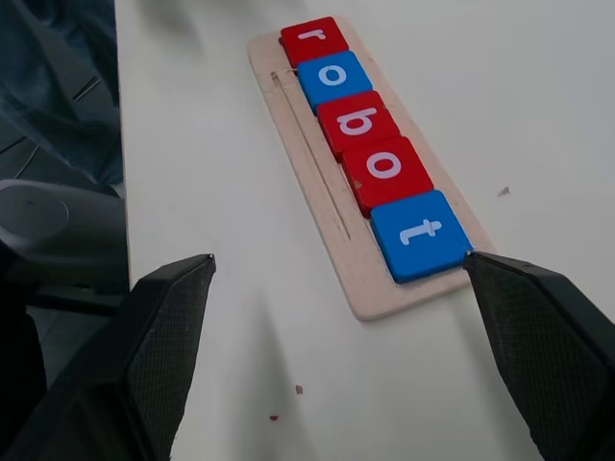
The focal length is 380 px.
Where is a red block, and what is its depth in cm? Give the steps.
Pixel: (385, 172)
Opposite edges: (351, 186), (417, 157)
Apparent span = sqrt((417 - 351)^2 + (186 - 157)^2) = 72 px
Actual span ≈ 3.2 cm
Depth = focal length * actual span / apparent span = 380 * 3.2 / 72 = 16.9 cm
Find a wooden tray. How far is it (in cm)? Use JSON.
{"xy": [375, 297], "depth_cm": 14.9}
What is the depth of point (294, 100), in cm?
19.4
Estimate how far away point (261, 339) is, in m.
0.147
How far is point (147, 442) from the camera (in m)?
0.063
